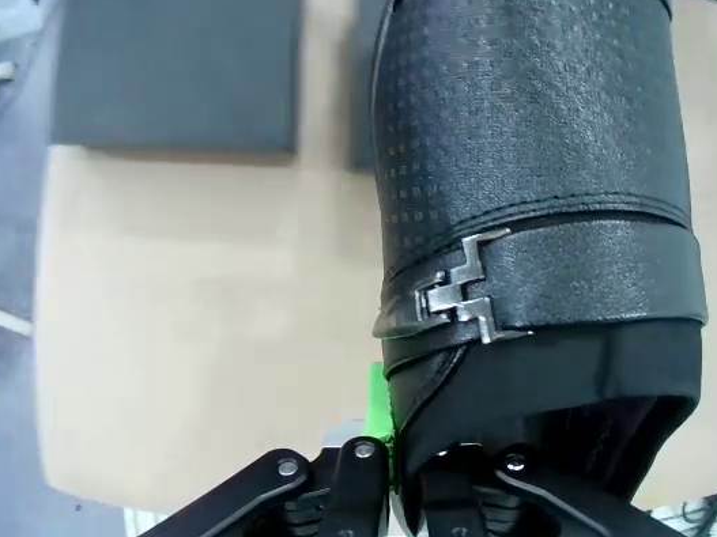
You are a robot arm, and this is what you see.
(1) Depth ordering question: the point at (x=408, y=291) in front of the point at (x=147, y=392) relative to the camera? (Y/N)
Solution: Y
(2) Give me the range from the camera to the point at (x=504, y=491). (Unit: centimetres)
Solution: 9.5
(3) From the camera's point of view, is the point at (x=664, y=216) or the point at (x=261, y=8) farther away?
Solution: point at (x=261, y=8)
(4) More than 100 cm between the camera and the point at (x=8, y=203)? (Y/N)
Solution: Y
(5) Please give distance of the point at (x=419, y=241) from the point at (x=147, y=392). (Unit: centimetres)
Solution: 37.6
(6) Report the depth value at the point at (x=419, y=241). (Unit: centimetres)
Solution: 10.4
